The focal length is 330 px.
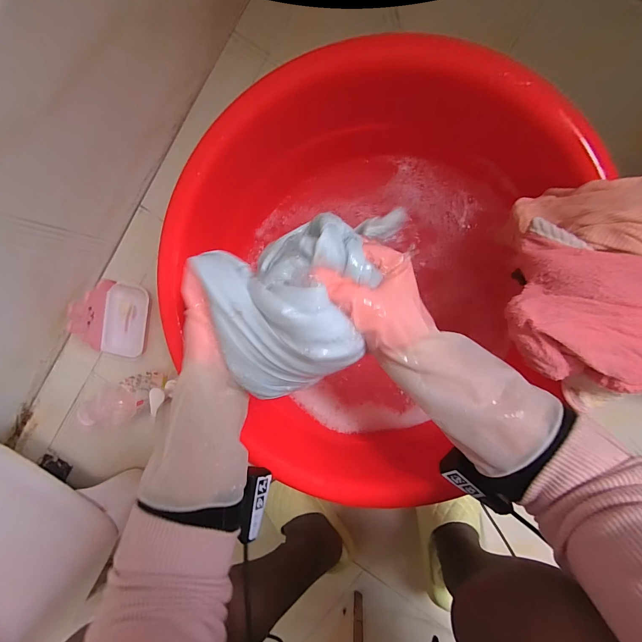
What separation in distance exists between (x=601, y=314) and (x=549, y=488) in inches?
6.48

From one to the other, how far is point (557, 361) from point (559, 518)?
14.3cm

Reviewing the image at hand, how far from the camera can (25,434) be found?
2.265 ft

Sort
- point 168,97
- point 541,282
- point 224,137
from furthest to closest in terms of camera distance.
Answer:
point 168,97, point 224,137, point 541,282

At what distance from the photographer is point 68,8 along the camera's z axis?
392 millimetres

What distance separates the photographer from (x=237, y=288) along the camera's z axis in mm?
270

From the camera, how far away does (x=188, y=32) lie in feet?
1.72

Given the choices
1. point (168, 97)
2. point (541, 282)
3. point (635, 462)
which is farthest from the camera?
point (168, 97)

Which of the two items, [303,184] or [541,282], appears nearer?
[541,282]

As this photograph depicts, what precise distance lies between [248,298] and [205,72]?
53.4 centimetres

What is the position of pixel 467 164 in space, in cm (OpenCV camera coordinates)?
(20.1, -21.2, 47.4)

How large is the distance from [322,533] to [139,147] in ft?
2.43

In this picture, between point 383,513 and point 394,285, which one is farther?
point 383,513

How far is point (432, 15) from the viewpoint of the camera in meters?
0.57

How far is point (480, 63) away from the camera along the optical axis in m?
0.37

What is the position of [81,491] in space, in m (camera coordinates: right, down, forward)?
(-0.387, 0.277, 0.510)

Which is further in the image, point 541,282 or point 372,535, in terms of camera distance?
point 372,535

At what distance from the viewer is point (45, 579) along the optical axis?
0.40 m

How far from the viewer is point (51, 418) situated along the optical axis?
0.69 meters

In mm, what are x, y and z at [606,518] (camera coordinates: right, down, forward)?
(189, 132, 211)

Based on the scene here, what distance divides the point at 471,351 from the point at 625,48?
2.119 feet

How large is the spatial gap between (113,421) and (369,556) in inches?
21.64

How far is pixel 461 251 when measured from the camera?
0.51m
